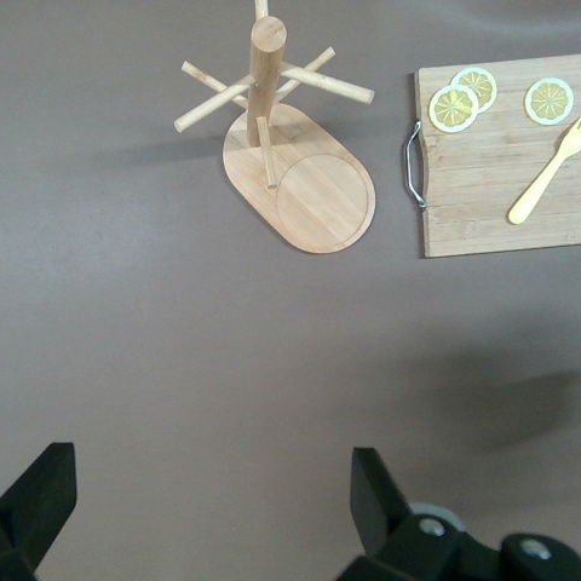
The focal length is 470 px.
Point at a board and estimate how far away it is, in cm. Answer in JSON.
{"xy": [479, 168], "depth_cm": 59.6}
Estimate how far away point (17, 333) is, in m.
0.626
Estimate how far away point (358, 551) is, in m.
0.654
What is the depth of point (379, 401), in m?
0.637
